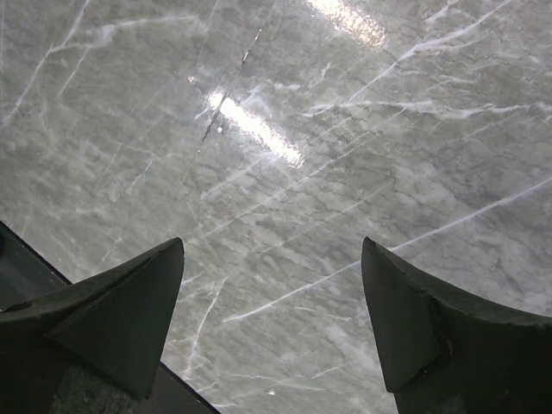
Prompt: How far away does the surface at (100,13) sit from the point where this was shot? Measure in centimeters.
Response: 26.3 centimeters

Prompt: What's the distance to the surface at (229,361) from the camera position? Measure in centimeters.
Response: 32.7 centimeters

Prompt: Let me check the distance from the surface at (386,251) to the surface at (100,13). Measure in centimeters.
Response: 28.2 centimeters

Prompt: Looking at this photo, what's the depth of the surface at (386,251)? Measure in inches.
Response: 5.0 inches

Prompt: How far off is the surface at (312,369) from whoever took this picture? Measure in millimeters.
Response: 295 millimeters

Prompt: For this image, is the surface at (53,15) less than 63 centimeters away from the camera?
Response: Yep

